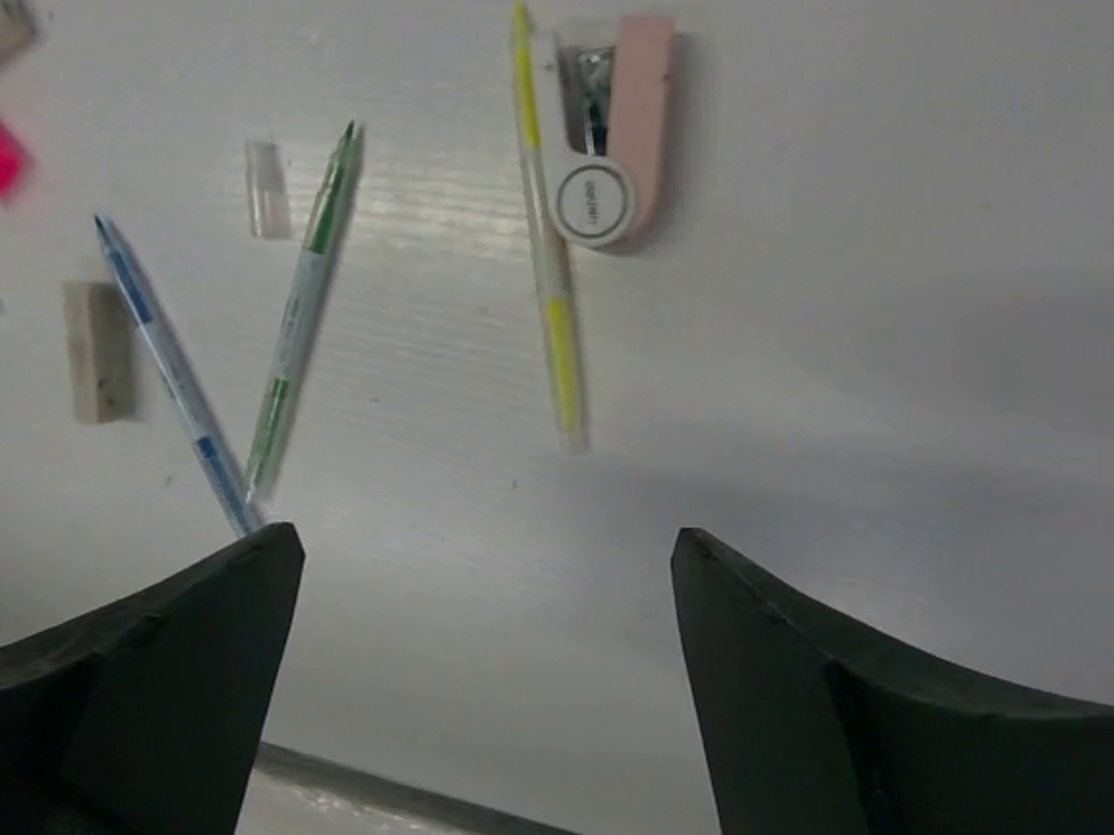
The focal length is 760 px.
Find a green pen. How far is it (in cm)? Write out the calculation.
Position in the image: (308, 292)
Endpoints: (254, 499), (352, 123)
Span in pixels = sqrt((352 - 254)**2 + (499 - 123)**2) = 389 px
Real span ~ 14.6 cm
Distance = focal length * real span / span in pixels = 760 * 14.6 / 389 = 28.5 cm
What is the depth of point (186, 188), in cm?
28.0
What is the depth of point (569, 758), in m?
0.291
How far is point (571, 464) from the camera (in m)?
0.266
